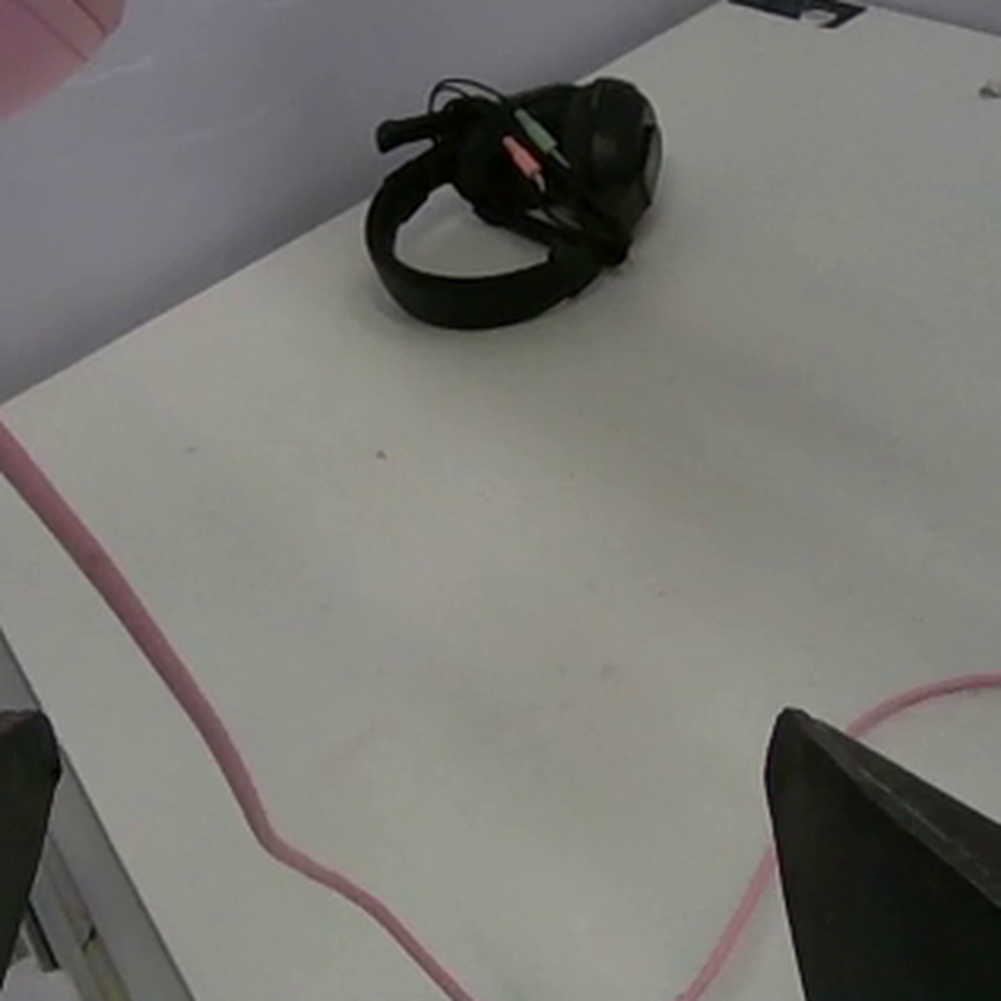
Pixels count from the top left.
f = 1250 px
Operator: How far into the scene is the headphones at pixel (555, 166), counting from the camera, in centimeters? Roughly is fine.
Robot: The depth is 68 cm.
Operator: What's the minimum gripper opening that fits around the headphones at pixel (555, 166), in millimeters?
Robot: Roughly 169 mm.
